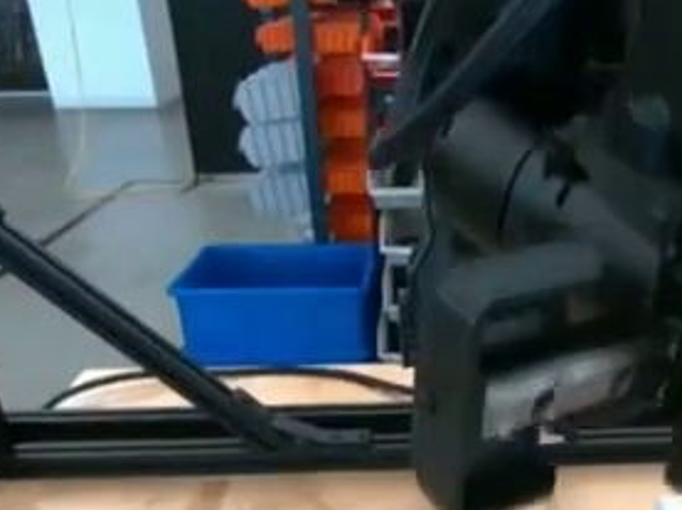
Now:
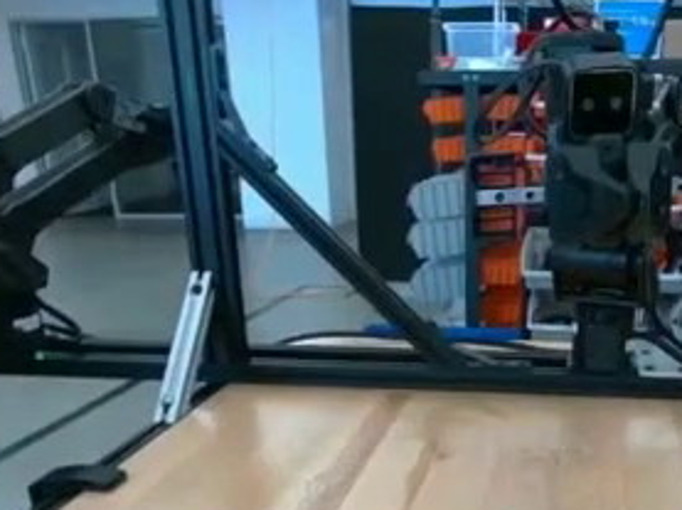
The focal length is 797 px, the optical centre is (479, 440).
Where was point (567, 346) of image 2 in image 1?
[412, 394]
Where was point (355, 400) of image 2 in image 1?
[160, 496]
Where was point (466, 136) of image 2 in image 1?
[294, 22]
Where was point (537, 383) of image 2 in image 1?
[381, 460]
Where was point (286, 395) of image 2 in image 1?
[70, 492]
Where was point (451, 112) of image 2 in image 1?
out of view
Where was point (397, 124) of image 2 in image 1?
out of view
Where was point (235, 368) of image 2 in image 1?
out of view
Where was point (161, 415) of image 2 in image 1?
out of view
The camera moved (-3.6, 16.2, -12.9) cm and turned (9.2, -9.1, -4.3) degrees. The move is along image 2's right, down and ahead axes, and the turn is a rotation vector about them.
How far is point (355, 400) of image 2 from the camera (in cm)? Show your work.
Same point in image 1: (160, 496)
Lens distortion: small
Corrected for the turn = (160, 496) rotated by (-9.2, 9.1, 4.3) degrees = (286, 602)
Parallax in y = 602 - 400 = 202 px
Pixels from centre = 602 - 440 = 162 px
Depth = (focal length × move down - pixels from centre × move ahead) / parallax = (797 × 16.2 - 162 × (-12.9)) / 202 = (12911.4 - (-2089.8)) / 202 = 15001.2 / 202 = 74.3 cm
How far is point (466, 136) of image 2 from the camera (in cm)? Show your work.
Same point in image 1: (294, 22)
Lens distortion: small
Corrected for the turn = (294, 22) rotated by (-9.2, 9.1, 4.3) degrees = (456, 173)
Parallax in y = 173 - 136 = 37 px
Pixels from centre = 173 - 440 = -267 px
Depth = (focal length × move down - pixels from centre × move ahead) / parallax = (797 × 16.2 - (-267) × (-12.9)) / 37 = (12911.4 - 3444.3) / 37 = 9467.1 / 37 = 255.9 cm
